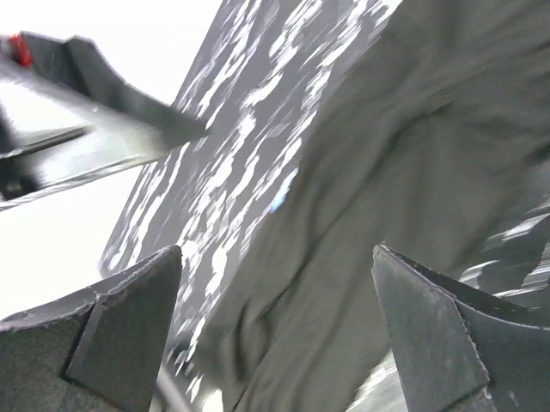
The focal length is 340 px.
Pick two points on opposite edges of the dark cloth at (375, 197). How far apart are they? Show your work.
True span ≈ 23.2 cm
Edges: (303, 147), (468, 262)
Apparent span = √((468 - 303)² + (262 - 147)²) = 201 px
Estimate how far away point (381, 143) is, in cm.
36.4
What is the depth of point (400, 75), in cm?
38.3
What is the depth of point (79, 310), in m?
0.079
